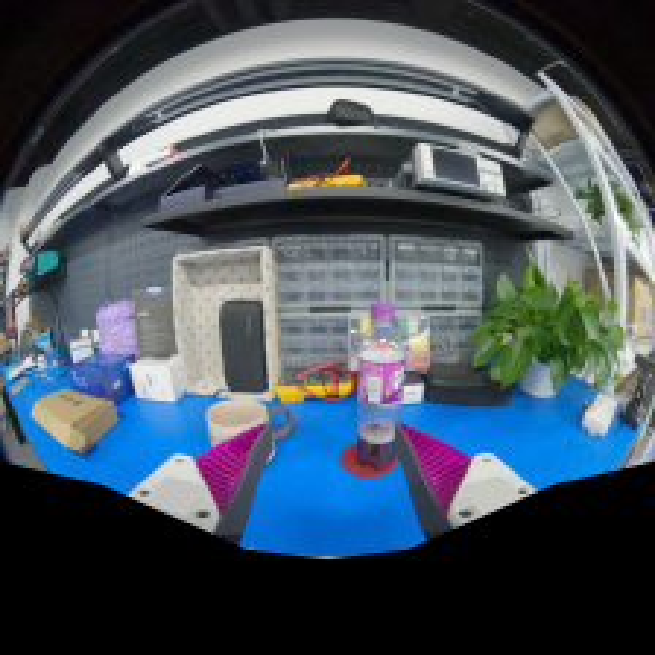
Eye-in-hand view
the plastic bottle near (381, 366) width estimate	5.5 cm
